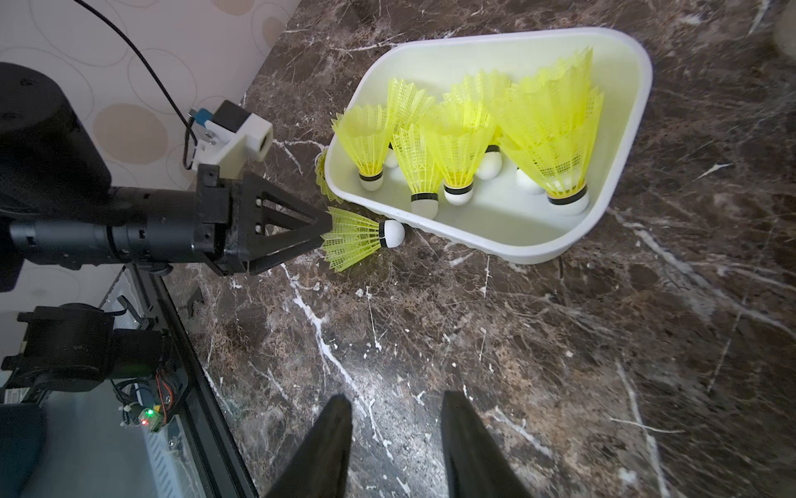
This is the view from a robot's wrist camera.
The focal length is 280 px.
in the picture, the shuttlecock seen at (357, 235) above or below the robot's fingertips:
above
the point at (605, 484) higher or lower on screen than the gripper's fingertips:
lower
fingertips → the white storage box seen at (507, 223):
8 in
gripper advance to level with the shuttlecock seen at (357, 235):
8 in
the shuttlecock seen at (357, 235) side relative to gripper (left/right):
left
